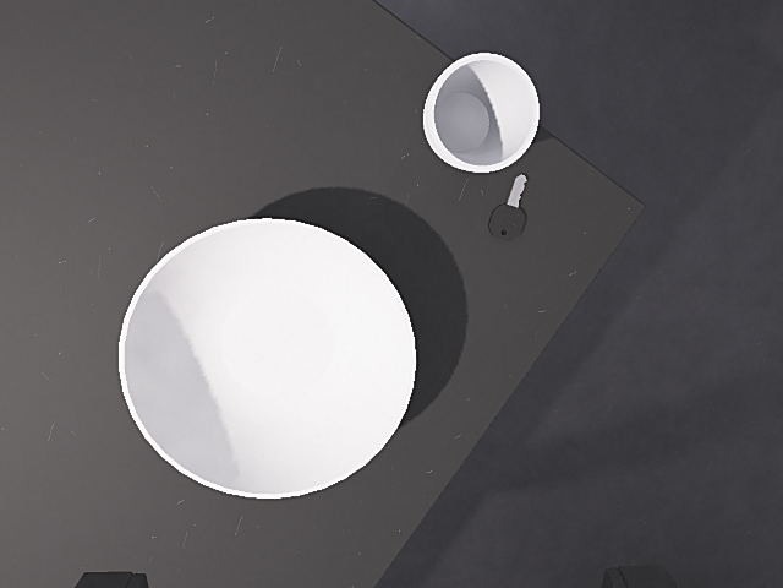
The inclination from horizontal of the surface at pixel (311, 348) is 0°.
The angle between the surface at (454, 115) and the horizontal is 0°.
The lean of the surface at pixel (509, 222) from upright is 90°.
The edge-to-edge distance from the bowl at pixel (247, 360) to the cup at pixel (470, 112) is 7.5 centimeters.
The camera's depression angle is 77°.
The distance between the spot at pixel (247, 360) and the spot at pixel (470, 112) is 23.3 centimeters.
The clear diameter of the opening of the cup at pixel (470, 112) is 5.9 centimeters.
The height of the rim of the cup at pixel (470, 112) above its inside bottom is 6.0 centimeters.
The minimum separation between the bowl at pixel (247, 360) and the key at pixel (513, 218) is 9.3 centimeters.
